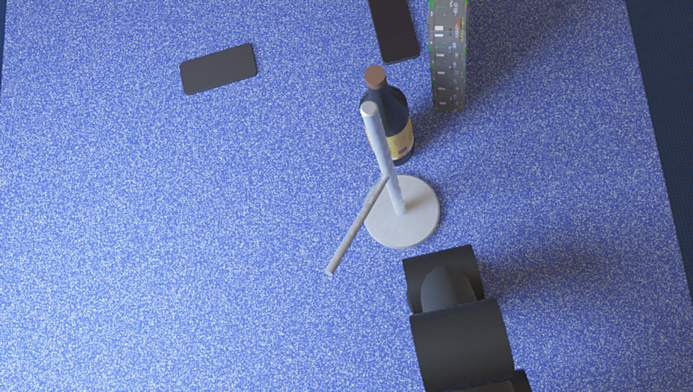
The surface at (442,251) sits 1.0 m from the camera.
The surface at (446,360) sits 0.8 m from the camera.
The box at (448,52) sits 1.0 m from the camera.
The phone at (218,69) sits 1.4 m from the camera.
